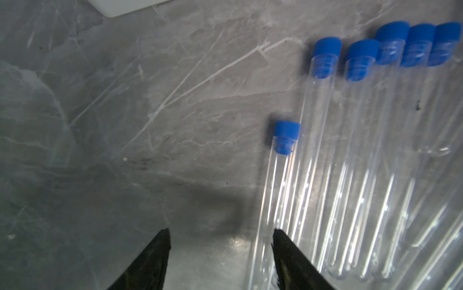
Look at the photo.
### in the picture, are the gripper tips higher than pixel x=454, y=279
yes

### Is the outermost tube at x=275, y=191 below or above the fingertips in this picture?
above

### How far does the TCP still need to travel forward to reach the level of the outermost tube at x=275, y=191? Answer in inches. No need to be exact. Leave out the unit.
1

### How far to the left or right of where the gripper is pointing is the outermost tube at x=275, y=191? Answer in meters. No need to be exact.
0.04 to the right

